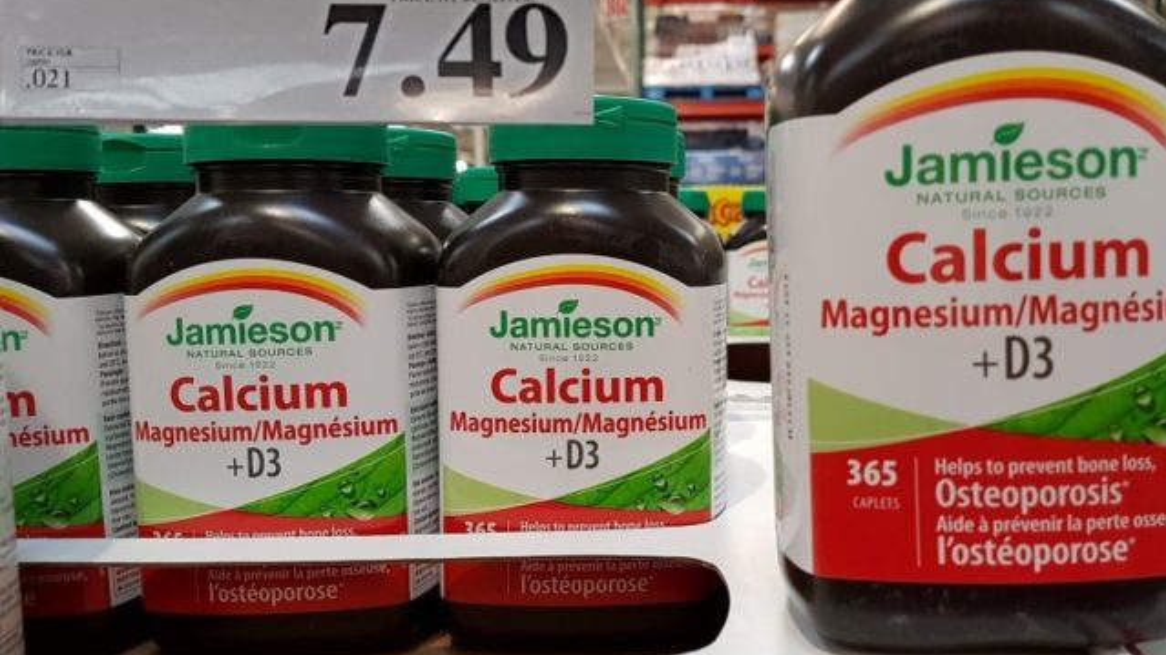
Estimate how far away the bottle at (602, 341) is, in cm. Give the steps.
Opposite edges: (598, 95), (605, 652)
True size: about 18.3 cm
Apparent size = sqrt((605 - 598)^2 + (652 - 95)^2) = 557 px
Focal length: about 1050 px
Distance = focal length * true size / apparent size = 1050 * 18.3 / 557 = 34.5 cm
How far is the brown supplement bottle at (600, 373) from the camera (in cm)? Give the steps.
Opposite edges: (600, 95), (600, 652)
True size: about 18.3 cm
Apparent size = 652 - 95 = 557 px
Distance = focal length * true size / apparent size = 1050 * 18.3 / 557 = 34.5 cm
